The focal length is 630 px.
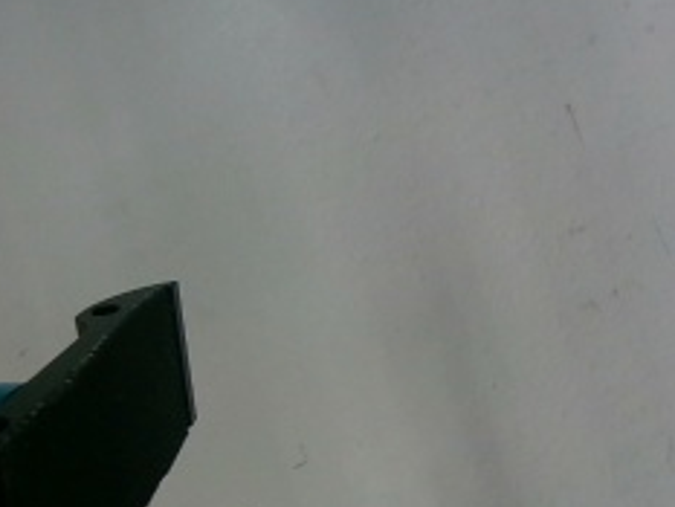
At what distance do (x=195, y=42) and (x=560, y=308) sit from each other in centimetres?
16.5

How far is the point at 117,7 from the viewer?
245 mm

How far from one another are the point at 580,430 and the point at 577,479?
18 mm

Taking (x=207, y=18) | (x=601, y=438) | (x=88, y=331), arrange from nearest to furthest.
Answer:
1. (x=88, y=331)
2. (x=601, y=438)
3. (x=207, y=18)

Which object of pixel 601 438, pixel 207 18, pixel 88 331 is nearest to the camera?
pixel 88 331

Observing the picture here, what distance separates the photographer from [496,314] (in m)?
0.221

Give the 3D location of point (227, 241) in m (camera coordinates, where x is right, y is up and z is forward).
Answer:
(-0.039, 0.004, 0.234)

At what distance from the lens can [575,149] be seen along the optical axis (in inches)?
8.71

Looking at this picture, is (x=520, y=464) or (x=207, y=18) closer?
(x=520, y=464)

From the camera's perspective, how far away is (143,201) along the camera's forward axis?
23.8 cm

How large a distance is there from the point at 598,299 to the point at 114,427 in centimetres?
18.3

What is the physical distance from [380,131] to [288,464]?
12.5 cm

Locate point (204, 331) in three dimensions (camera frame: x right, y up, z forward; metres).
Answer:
(-0.047, -0.028, 0.233)

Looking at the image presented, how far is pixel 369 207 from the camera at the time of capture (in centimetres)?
22.9

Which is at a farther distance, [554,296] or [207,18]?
[207,18]

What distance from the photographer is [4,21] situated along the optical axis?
24.9 cm

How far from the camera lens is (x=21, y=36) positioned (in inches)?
9.77

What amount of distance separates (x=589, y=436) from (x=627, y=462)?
0.017 meters

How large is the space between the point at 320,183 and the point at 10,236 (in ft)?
0.377

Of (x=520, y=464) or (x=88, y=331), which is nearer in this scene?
(x=88, y=331)

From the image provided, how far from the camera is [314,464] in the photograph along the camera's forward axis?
0.741ft

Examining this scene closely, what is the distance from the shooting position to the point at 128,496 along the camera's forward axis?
0.083 meters

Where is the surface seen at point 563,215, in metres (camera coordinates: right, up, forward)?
(0.082, 0.014, 0.220)
